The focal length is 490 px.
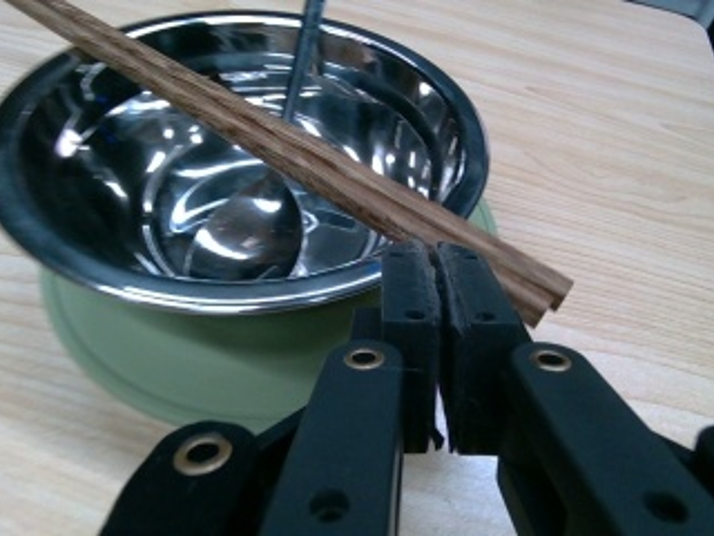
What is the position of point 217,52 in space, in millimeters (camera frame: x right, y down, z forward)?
(-51, -80, 182)

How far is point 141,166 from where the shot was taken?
166mm

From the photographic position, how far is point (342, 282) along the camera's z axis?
100mm

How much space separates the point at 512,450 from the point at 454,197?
61mm

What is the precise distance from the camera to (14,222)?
0.371 feet

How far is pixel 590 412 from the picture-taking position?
0.193ft

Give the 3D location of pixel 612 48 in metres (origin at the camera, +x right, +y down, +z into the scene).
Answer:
(0.170, -0.146, 0.310)

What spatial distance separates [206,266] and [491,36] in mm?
250

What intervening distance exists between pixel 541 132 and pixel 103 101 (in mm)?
193

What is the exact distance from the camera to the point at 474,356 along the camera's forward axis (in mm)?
75

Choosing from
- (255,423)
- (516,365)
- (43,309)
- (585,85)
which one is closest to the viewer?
(516,365)

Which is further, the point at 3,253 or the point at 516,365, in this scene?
the point at 3,253

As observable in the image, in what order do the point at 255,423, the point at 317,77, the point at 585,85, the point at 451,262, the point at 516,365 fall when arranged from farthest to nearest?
the point at 585,85, the point at 317,77, the point at 255,423, the point at 451,262, the point at 516,365

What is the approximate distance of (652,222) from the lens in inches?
8.01

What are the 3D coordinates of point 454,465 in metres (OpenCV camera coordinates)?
(0.028, 0.056, 0.135)

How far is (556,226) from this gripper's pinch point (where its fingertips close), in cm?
11.3

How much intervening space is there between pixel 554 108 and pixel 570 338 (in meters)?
0.149

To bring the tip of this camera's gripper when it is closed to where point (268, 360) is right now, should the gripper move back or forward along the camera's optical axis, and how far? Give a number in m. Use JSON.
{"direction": "forward", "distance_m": 0.034}

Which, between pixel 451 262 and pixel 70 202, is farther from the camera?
pixel 70 202

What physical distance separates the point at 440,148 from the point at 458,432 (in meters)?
0.105

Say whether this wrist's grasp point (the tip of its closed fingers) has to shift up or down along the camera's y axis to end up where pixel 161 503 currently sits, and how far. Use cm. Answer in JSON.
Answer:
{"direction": "down", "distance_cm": 1.7}

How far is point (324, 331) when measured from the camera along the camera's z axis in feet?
0.503

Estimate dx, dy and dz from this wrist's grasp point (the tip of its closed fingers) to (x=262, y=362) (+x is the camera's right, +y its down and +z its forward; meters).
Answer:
(-0.044, 0.020, 0.034)

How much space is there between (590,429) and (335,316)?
0.107 metres

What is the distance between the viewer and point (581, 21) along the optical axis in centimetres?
33.3

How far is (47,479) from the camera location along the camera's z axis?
126 mm
